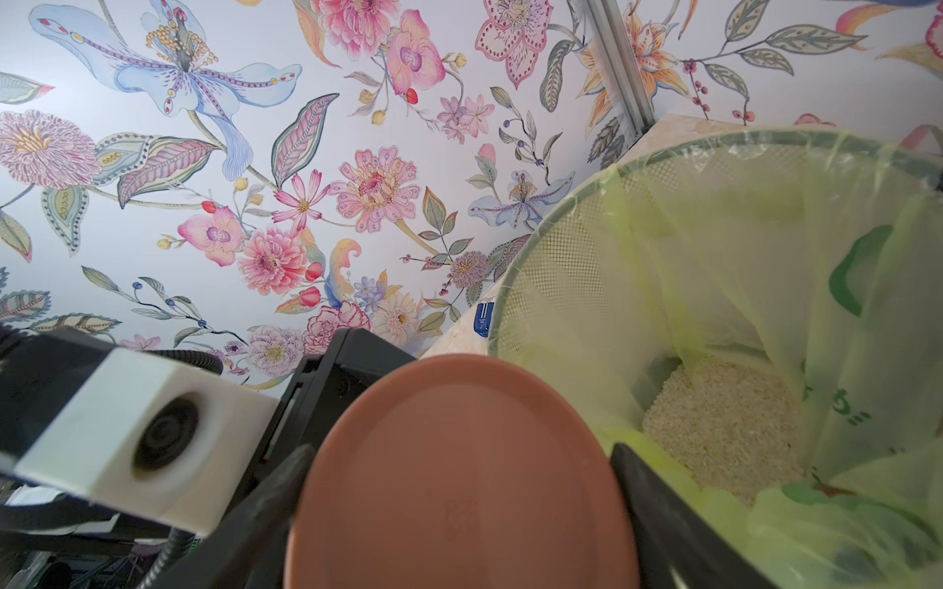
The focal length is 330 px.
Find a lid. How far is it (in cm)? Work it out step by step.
Location: (463, 487)
Edge pixels: (310, 471), (612, 471)
Apparent span = 612 - 310 = 302 px
Physical span ≈ 7.5 cm
Depth = focal length × physical span / apparent span = 330 × 7.5 / 302 = 8.2 cm
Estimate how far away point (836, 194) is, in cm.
17.0
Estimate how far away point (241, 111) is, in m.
0.467
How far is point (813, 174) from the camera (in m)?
0.177
